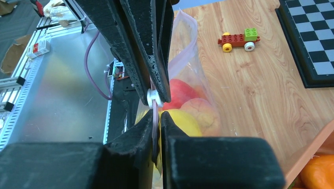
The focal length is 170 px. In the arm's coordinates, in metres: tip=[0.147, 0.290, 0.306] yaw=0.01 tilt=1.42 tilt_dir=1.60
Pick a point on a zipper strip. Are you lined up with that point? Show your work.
Zipper strip: pixel (154, 112)
Going straight down, the gripper lands at: (158, 113)
Offset right in the image ~ 0.003 m
Offset up in the image ~ -0.011 m
Image right, in the arm's axes = (cos(yaw), sin(yaw)) = (cos(0.01), sin(0.01)) = (1.000, 0.010)
Image up, in the arm's axes = (-sin(yaw), cos(yaw)) = (-0.010, 1.000)
Move = offset right * image right + offset up * image up = 0.003 * (1.000, 0.010) + (-0.011) * (-0.010, 1.000) = (0.003, -0.011) m
New position = tip + move = (0.147, 0.290) + (0.003, -0.011) = (0.150, 0.279) m
Distance to move = sqrt(0.003**2 + (-0.011)**2) = 0.011 m
Lined up (within 0.02 m)? 0.011 < 0.02, so yes
